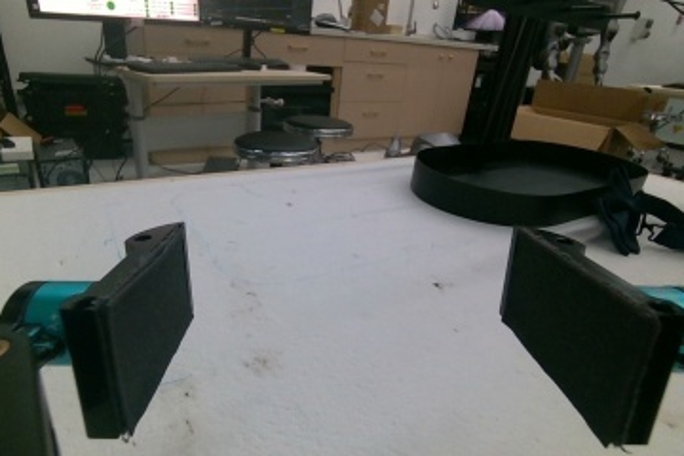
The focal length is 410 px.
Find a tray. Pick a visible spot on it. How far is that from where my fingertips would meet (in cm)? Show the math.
Where the fingertips would meet: at (341, 255), depth ≈ 11.4 cm
Tray: at (519, 179), depth ≈ 51.4 cm
Ahead = object depth - fingertip depth = 51.4 - 11.4 = 40.0 cm
Right of the fingertips ≈ 25.7 cm
Down from the fingertips ≈ -6.9 cm
Distance = √(ahead² + right² + down²) = √(40.0² + 25.7² + (-6.9)²) = 48.0 cm
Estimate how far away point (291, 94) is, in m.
2.25
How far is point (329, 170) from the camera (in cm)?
50.6
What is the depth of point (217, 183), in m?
0.44
